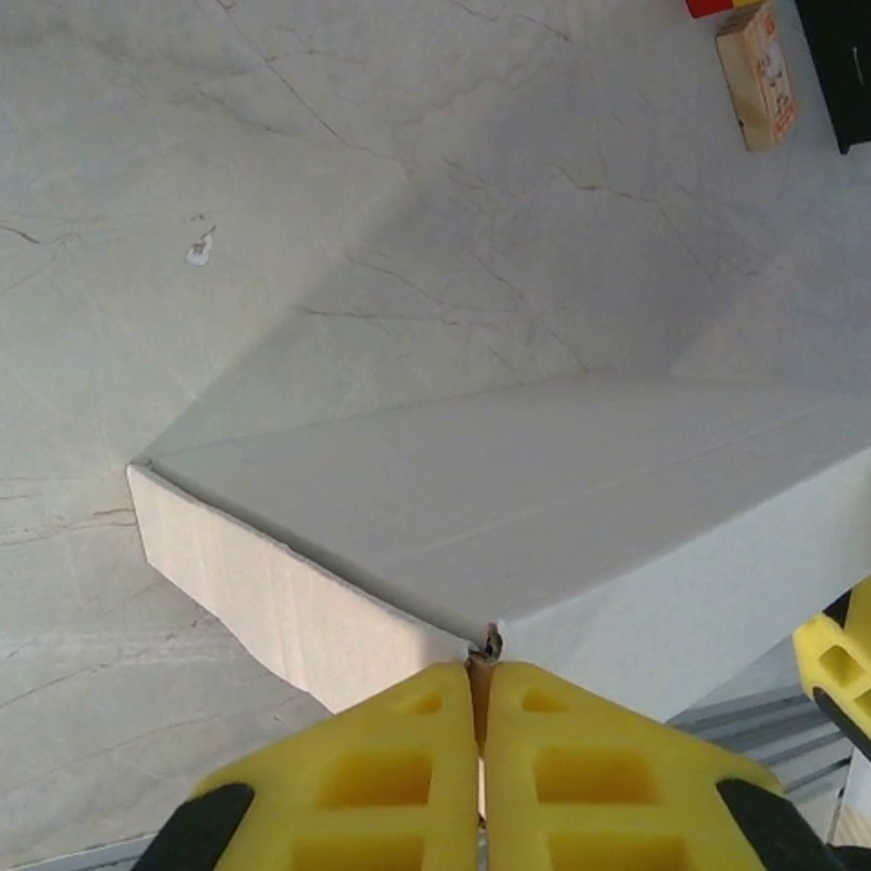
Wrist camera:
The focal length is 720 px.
Input: Is the white paper box seen at <643, 527> inside 0.1 meters of the manipulator's finger tips?
a: No
b: Yes
Output: b
Input: Looking at the image, how far left or right of the fingertips is the small wooden block seen at <757, 71>?
a: right 0.129 meters
b: left 0.129 meters
Output: a
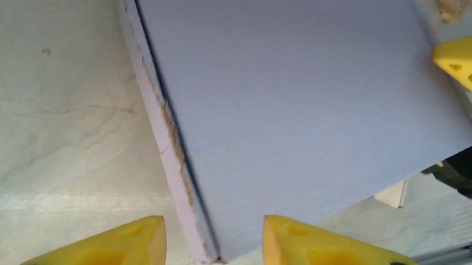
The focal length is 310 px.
Input: Is the box seen at <297, 96> inside 0.2 meters of the manipulator's finger tips?
a: No
b: Yes
Output: b
